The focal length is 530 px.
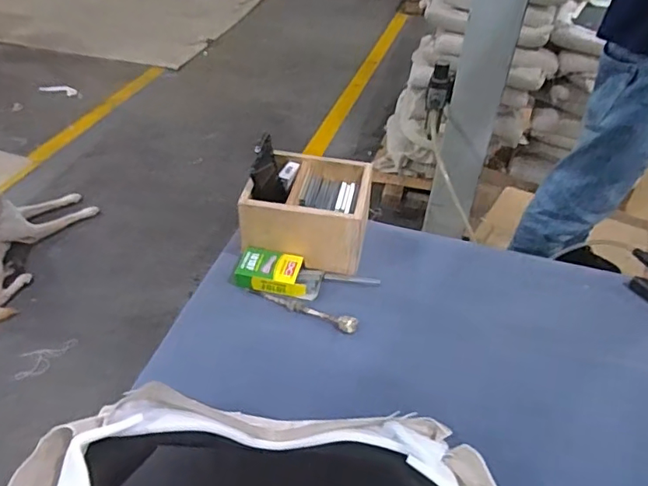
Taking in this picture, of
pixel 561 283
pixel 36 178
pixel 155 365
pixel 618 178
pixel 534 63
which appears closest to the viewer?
pixel 155 365

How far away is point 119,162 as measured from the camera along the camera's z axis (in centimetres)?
256.1

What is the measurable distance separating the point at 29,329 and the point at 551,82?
85.96 inches

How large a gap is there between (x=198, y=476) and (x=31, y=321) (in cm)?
153.6

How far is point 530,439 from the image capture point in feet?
2.60

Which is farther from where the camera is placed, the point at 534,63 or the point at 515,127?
the point at 515,127

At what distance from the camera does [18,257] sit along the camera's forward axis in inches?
82.00

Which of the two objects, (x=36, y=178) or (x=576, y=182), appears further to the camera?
(x=36, y=178)

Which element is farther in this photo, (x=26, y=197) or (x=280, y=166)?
(x=26, y=197)

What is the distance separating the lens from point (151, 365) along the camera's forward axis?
2.801 ft

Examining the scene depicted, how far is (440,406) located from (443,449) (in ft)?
0.62

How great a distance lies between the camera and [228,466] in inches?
24.99

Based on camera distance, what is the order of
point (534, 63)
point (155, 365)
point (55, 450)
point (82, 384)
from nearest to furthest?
point (55, 450), point (155, 365), point (82, 384), point (534, 63)

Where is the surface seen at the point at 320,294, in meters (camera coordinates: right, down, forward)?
(-0.008, 0.092, 0.949)

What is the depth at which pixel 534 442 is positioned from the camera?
79.0 centimetres

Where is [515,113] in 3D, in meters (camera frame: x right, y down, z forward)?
(0.770, -0.521, 2.182)

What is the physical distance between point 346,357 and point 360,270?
174mm

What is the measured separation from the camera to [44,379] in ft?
5.61

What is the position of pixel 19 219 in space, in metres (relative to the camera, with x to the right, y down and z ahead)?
(-1.216, -0.093, 2.054)

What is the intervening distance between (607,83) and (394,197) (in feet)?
4.14

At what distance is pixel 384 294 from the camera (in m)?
0.94

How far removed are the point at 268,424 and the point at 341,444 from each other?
9.4 cm

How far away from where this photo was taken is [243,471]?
2.075ft
